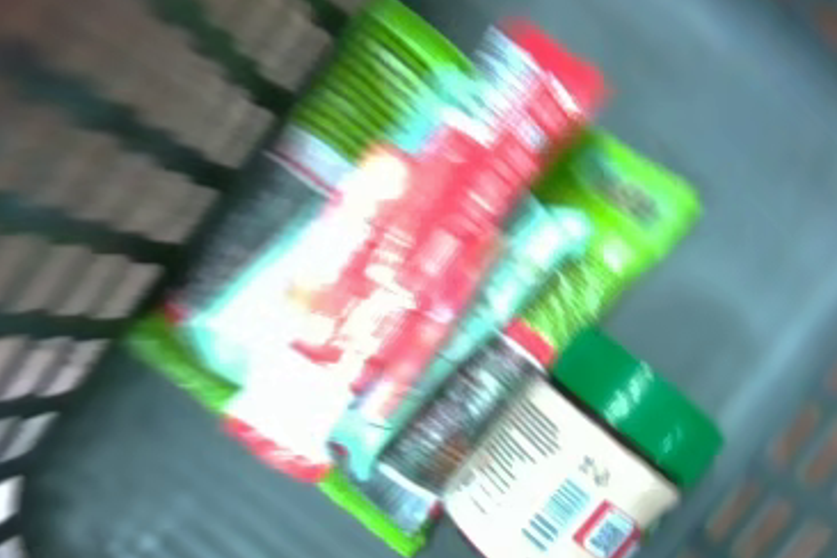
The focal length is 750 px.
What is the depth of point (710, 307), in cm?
29.7
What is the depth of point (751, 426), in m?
0.29
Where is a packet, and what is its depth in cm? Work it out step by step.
Location: (403, 236)
Edge pixels: (265, 458), (540, 34)
Span in pixels = √((540 - 265)² + (458 - 34)²) = 505 px
True span ≈ 15.6 cm
Distance = focal length · true span / span in pixels = 750 · 15.6 / 505 = 23.2 cm
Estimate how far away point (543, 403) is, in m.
0.26
